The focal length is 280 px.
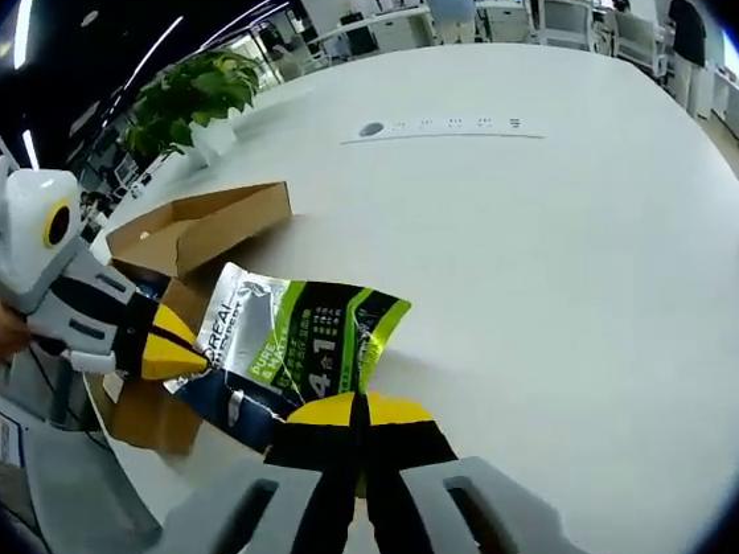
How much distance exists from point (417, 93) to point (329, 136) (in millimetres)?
184

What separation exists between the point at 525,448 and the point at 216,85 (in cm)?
72.0

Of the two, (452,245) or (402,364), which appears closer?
(402,364)

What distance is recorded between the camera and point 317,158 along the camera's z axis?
38.4 centimetres

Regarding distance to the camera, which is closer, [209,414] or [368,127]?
[209,414]

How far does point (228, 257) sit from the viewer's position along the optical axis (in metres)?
0.32

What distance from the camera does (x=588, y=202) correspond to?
199 millimetres

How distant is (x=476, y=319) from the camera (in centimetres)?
18.7

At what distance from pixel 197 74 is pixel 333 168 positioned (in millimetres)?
452

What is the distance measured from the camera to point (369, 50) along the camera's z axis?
11.367 ft

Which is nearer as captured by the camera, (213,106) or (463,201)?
(463,201)

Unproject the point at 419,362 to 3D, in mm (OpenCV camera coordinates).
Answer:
(35, 59, 184)

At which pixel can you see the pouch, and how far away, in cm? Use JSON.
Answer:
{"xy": [300, 344], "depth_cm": 16.0}

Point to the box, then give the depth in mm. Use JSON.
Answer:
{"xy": [198, 230], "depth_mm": 188}

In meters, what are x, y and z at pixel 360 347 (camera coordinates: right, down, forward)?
(-0.004, 0.034, 0.131)

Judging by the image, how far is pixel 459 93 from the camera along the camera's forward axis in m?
0.38

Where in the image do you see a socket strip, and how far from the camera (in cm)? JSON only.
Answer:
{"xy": [452, 126], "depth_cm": 32.6}

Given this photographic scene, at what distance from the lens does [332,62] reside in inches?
126.55

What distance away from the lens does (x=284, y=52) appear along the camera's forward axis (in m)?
3.89

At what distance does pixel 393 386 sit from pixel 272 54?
6.22 metres

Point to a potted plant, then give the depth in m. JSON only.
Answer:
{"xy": [194, 97], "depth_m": 0.424}
